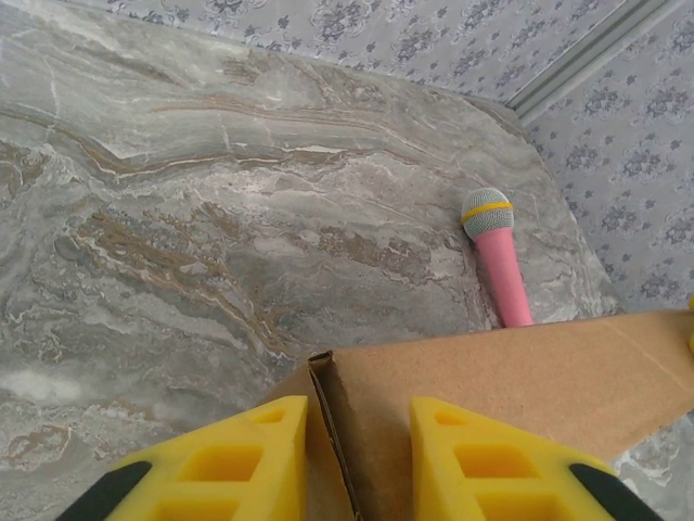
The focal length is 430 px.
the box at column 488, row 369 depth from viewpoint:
0.120 m
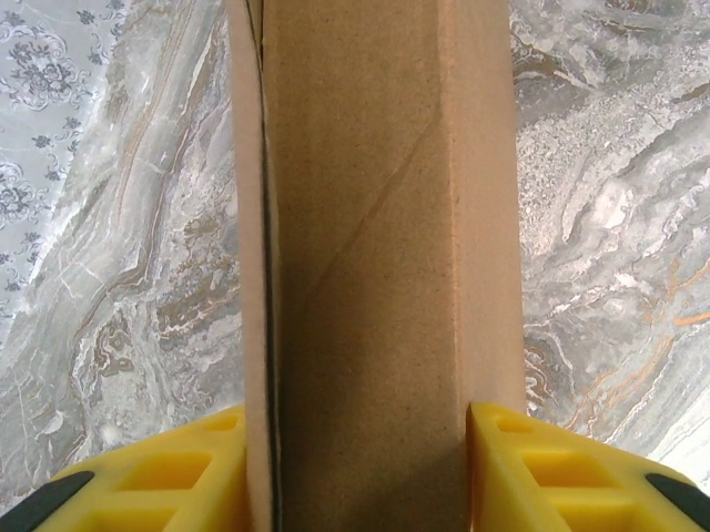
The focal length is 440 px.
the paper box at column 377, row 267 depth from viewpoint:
0.082 m
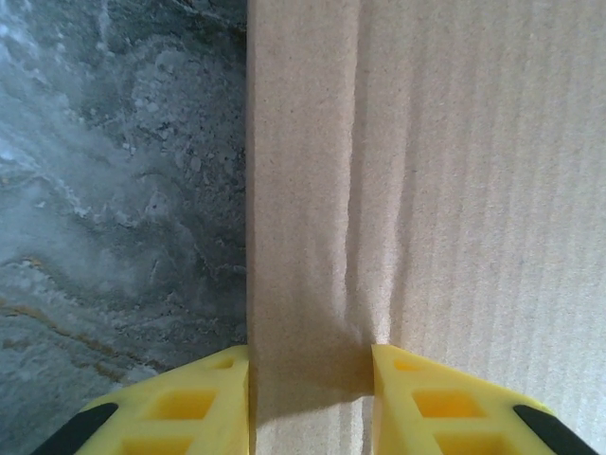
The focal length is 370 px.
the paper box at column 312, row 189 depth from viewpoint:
0.084 m
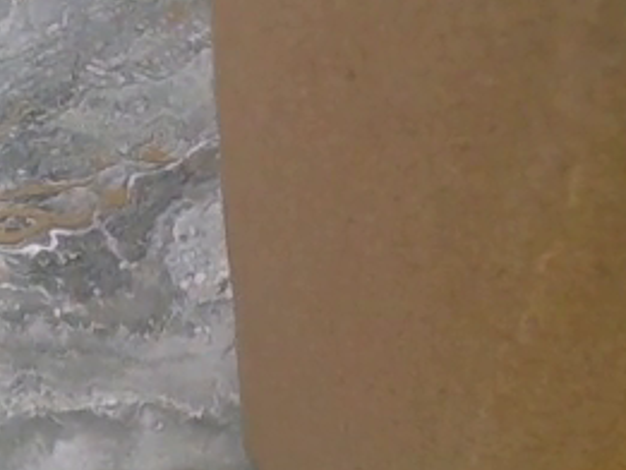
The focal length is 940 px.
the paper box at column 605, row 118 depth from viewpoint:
0.060 m
